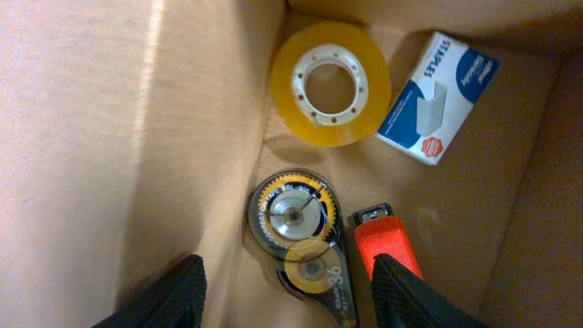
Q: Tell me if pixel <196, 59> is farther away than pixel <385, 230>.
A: No.
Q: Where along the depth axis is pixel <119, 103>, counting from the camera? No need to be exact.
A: 7 centimeters.
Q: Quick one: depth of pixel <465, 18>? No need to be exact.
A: 12 centimeters.
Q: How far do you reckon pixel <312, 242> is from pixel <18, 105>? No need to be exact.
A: 13 centimeters.
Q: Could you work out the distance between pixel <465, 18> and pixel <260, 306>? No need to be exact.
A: 18 centimeters.
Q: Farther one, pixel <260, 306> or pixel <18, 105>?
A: Pixel <260, 306>.
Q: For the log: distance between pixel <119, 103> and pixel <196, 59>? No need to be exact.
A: 2 centimeters.
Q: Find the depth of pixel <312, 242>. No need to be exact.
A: 15 centimeters.
